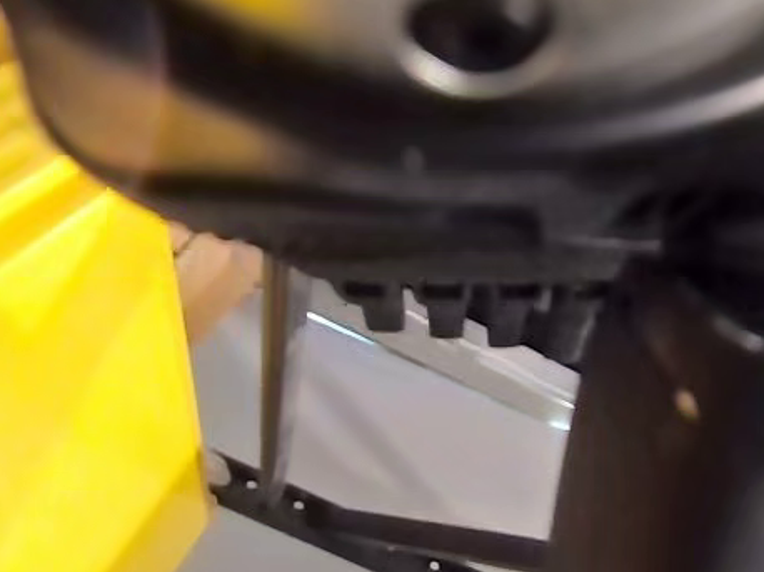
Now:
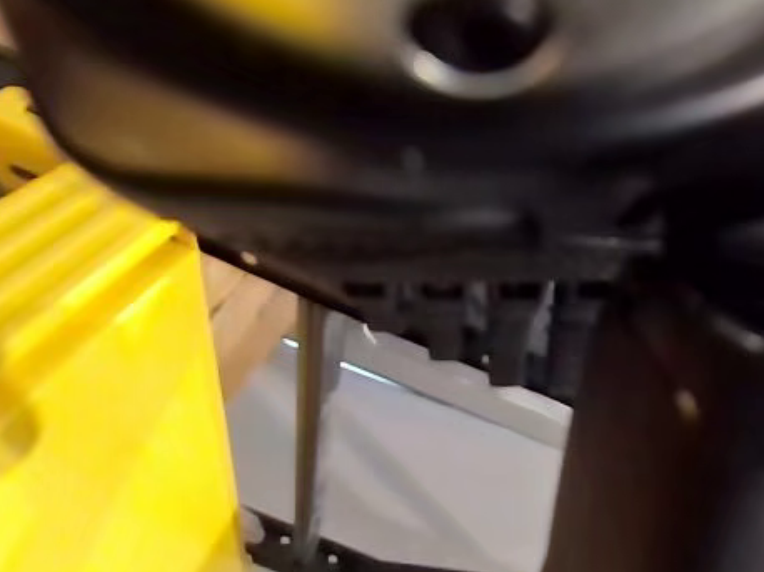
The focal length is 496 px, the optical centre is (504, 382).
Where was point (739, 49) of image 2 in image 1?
on the gripper
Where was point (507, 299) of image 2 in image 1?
on the gripper
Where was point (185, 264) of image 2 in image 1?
hidden
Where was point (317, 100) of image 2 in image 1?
on the gripper
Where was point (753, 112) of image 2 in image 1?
on the gripper
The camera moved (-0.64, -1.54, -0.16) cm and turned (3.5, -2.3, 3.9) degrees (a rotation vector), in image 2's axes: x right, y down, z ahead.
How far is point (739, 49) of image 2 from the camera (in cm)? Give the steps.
Same point in image 1: it moves with the camera, so can't triangulate
Depth ≈ 4.4 cm
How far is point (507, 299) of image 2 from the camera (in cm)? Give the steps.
Same point in image 1: it moves with the camera, so can't triangulate
Depth ≈ 9.6 cm
